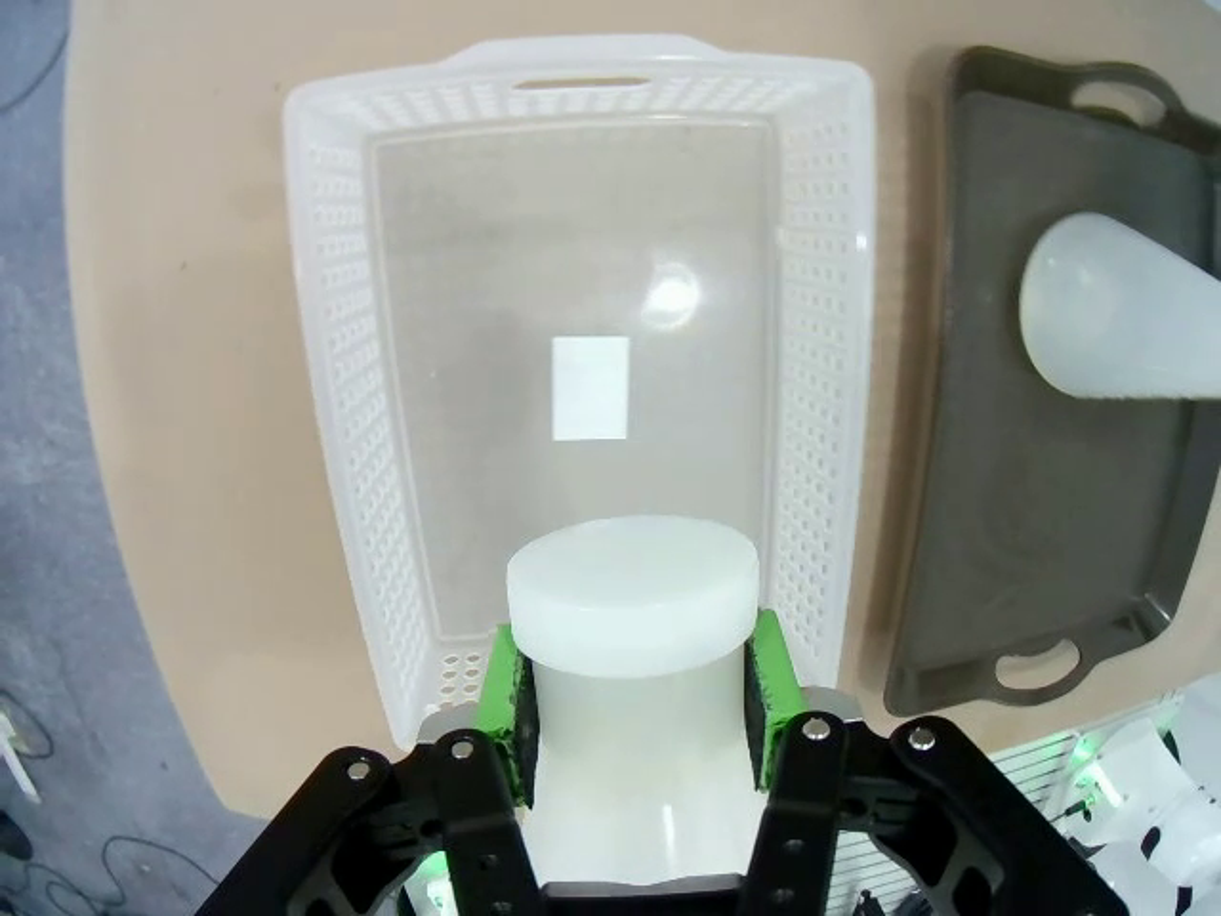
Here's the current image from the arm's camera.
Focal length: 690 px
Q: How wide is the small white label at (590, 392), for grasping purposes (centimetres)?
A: ~3.6 centimetres
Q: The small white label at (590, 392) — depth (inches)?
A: ~12.7 inches
